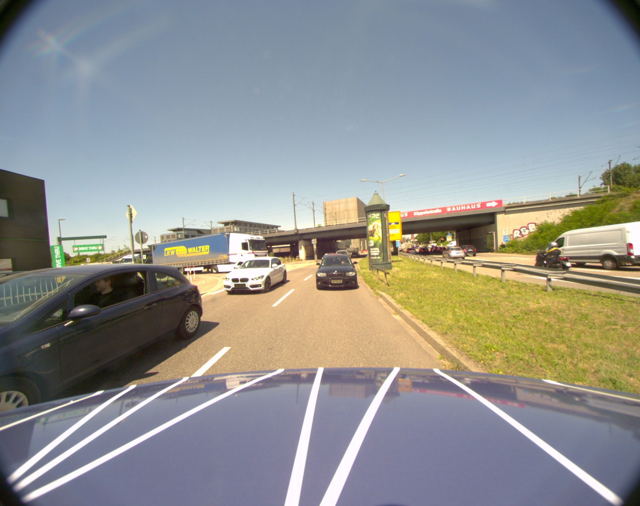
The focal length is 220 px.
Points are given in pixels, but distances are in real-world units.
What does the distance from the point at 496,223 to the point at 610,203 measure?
34.8ft

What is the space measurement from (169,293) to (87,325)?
1592mm

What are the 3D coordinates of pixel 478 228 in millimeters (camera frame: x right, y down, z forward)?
(29788, -5048, 42698)

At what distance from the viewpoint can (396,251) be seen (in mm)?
59667

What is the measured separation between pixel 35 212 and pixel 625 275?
33.4 meters

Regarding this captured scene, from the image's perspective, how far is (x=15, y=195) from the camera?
43.6 ft

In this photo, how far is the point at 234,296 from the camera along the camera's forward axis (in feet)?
30.2

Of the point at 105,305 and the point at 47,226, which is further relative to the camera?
the point at 47,226

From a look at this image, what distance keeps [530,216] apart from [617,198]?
7590mm

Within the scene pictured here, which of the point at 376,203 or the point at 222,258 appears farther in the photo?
the point at 222,258

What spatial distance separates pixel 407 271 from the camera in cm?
1428

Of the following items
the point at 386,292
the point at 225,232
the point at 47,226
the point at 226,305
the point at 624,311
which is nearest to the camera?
the point at 624,311

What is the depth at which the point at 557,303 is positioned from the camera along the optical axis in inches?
230

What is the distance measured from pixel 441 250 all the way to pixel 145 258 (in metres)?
67.5

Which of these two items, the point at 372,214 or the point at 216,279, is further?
the point at 216,279

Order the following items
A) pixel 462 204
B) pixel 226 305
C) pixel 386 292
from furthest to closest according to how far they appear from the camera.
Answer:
pixel 462 204, pixel 386 292, pixel 226 305

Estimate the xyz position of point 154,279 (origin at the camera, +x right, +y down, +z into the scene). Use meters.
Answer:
(-2.76, 0.40, 3.72)

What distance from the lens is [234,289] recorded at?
8745 millimetres

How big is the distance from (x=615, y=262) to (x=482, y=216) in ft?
86.4

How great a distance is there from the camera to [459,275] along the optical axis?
492 inches

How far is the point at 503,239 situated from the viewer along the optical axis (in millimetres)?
32929

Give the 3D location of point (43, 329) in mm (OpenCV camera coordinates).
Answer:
(-2697, 720, 2183)

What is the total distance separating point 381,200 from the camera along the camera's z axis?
14.9 metres
